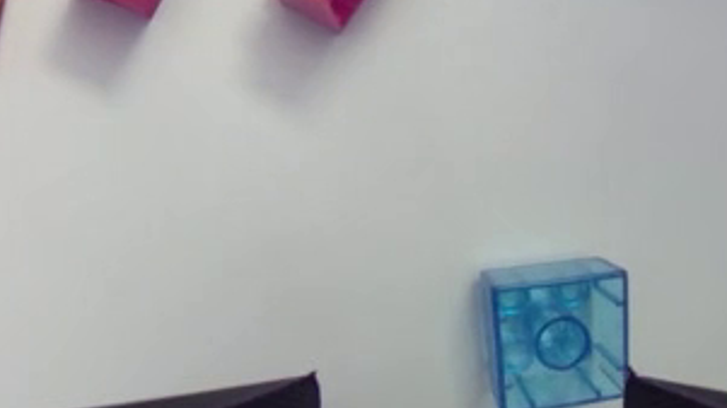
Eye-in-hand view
Compute the depth of the point at (x=452, y=88) in camera coordinates.
Answer: 133 mm
Of the point at (x=609, y=302) and the point at (x=117, y=63), which one is farther from the camera?
Answer: the point at (x=117, y=63)
The point at (x=117, y=302): less than 86 mm from camera? Write 1 for yes and 0 for no.
Answer: 0
Estimate the distance between the camera and the point at (x=612, y=39).
Answer: 128 mm
What distance is the point at (x=409, y=406) from the camera at?
Answer: 141 mm
